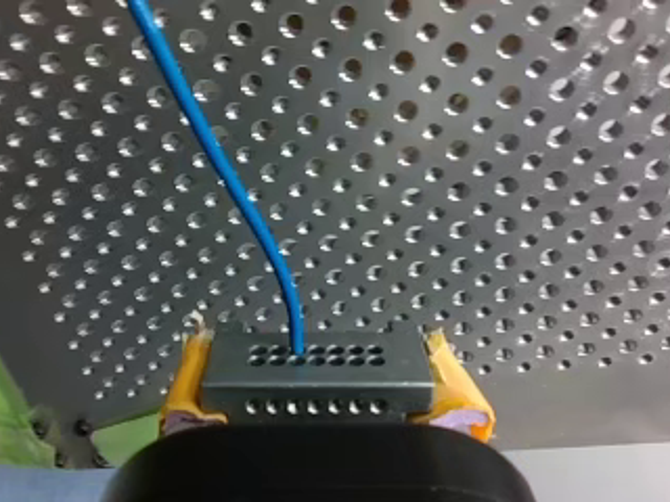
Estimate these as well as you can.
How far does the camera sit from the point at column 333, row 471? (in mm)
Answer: 77 millimetres.
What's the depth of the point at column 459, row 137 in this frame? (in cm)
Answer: 26.8 centimetres.
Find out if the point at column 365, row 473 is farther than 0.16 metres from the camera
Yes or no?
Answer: No.
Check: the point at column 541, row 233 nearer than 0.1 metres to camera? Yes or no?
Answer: No.
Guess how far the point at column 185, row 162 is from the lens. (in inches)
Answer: 11.0 inches.
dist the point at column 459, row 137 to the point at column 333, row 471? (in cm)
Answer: 21.2 centimetres.
